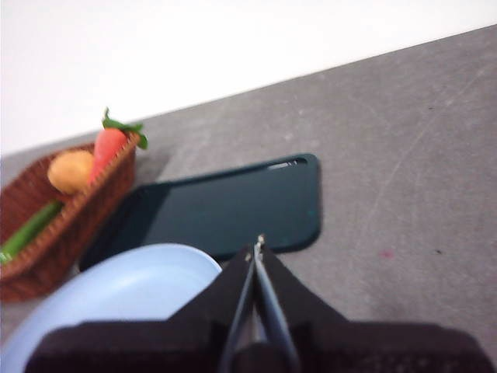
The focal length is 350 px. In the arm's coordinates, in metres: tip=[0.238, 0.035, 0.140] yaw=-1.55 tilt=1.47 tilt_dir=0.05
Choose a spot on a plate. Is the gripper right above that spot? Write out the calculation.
Plate: pixel (145, 283)
Spot straight below the gripper: below the image
Offset right in the image: about -0.142 m
Offset up in the image: about 0.160 m
Image right, in the arm's axes = (cos(yaw), sin(yaw)) = (cos(-1.55), sin(-1.55)) = (0.021, -1.000)
Image up, in the arm's axes = (-sin(yaw), cos(yaw)) = (1.000, 0.021)
Move = offset right * image right + offset up * image up = -0.142 * (0.021, -1.000) + 0.160 * (1.000, 0.021) = (0.157, 0.145) m
New position = tip + move = (0.238, 0.035) + (0.157, 0.145) = (0.395, 0.180) m
Distance to move = sqrt(0.157^2 + 0.145^2) = 0.214 m
Lined up (within 0.02 m)? 0.214 >= 0.02, so no
